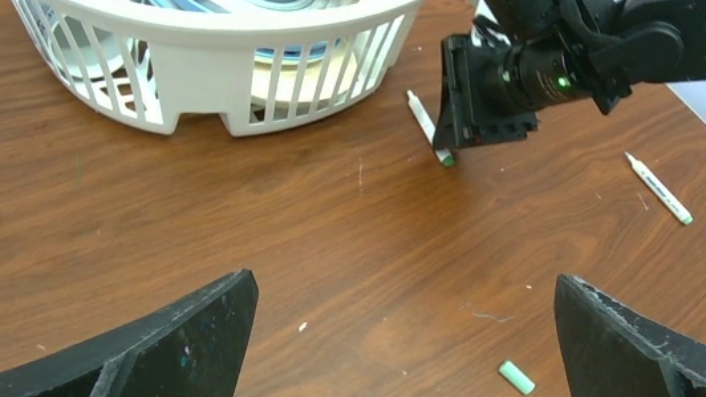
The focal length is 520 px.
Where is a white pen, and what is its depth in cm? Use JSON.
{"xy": [640, 167], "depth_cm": 63.7}
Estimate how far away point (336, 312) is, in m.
0.42
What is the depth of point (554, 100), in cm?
39.5
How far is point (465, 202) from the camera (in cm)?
52.7
